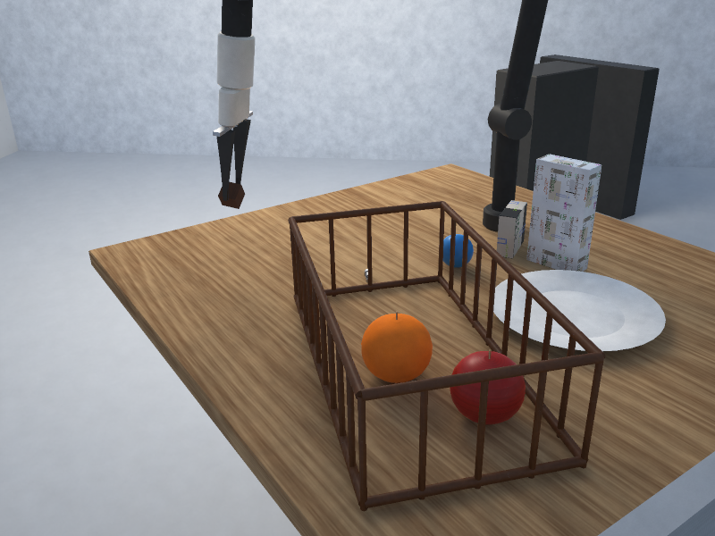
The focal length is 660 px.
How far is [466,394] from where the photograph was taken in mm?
679

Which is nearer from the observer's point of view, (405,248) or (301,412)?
(301,412)

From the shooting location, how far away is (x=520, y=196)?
136.0 centimetres

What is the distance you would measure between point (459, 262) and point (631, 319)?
10.47 inches

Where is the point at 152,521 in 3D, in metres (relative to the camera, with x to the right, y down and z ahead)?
(-0.454, 0.560, 1.464)

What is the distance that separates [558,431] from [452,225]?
34.1cm

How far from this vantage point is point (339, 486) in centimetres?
63.2

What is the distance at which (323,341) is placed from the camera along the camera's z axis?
0.736 meters

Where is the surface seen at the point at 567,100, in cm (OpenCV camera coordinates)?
(71.8, -57.2, 225.8)

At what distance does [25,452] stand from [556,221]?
1430 millimetres

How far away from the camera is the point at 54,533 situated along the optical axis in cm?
143.8

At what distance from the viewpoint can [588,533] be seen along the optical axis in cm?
57.4

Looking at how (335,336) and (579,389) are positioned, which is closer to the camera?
(335,336)

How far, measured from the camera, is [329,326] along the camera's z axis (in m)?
0.652

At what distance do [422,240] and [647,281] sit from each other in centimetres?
36.9

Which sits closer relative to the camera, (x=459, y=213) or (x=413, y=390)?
(x=413, y=390)

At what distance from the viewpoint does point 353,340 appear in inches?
34.17
